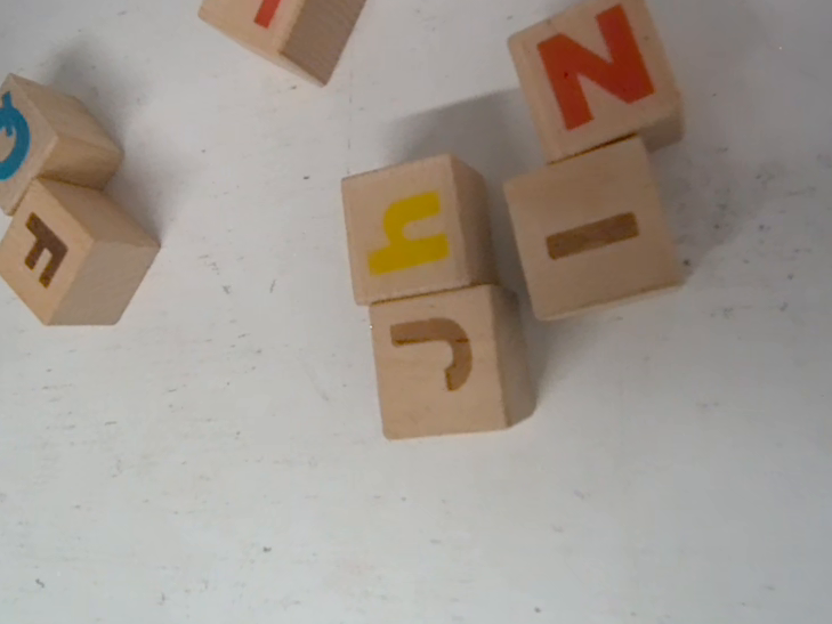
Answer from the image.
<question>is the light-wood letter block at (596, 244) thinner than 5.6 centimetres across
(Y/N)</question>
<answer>Y</answer>
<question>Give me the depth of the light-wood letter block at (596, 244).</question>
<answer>16.0 centimetres</answer>
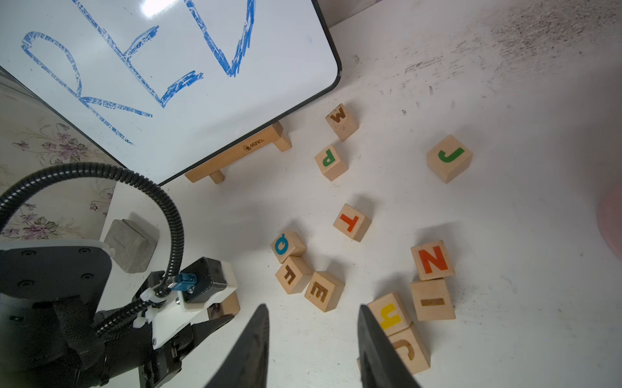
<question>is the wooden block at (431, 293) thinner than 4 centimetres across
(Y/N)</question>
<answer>Y</answer>
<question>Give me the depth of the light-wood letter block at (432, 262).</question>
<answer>19.8 centimetres</answer>
